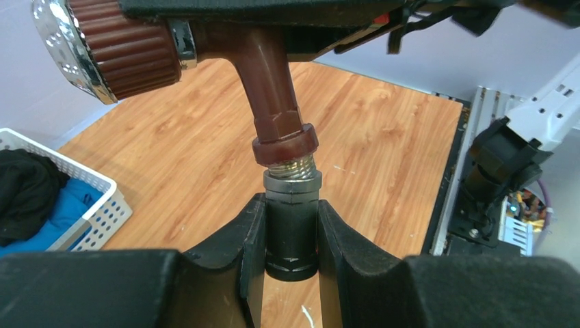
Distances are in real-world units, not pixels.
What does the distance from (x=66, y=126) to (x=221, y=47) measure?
69.1cm

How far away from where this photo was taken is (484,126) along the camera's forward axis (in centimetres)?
61.1

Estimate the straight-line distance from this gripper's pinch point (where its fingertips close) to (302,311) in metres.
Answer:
0.309

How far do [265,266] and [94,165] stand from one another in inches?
23.11

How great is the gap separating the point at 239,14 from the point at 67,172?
57.4cm

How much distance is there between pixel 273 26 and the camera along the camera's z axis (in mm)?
103

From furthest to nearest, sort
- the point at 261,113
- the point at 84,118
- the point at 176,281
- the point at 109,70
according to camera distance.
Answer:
the point at 84,118
the point at 261,113
the point at 109,70
the point at 176,281

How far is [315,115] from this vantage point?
0.641m

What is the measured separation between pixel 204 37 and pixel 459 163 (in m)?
0.565

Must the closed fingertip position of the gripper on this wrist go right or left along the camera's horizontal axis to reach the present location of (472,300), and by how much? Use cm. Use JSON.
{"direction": "right", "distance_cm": 2.0}

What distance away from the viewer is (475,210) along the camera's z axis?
478 millimetres

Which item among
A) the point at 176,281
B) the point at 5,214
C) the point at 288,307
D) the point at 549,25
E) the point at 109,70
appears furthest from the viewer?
the point at 549,25

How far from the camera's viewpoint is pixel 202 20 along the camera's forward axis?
0.295 feet

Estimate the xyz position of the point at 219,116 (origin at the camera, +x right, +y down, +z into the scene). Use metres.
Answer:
(-0.166, -0.111, 0.648)

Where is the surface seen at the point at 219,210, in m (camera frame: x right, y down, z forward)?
(-0.129, 0.074, 0.502)

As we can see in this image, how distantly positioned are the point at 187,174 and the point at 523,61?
72.6 centimetres

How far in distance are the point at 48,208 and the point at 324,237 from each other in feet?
1.752

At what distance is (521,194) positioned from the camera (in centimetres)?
50.0

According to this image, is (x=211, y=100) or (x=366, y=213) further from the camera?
(x=211, y=100)

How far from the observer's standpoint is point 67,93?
0.598 m

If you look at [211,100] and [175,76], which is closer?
[175,76]

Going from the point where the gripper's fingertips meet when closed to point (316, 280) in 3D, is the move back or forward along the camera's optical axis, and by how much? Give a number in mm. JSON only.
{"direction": "forward", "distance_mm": 277}

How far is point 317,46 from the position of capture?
0.136m

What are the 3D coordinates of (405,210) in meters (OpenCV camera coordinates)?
(0.185, 0.072, 0.493)

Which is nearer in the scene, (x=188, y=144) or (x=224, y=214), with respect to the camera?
(x=224, y=214)

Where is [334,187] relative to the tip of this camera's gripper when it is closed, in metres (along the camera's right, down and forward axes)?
(0.070, 0.018, 0.375)

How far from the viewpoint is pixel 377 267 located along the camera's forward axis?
68mm
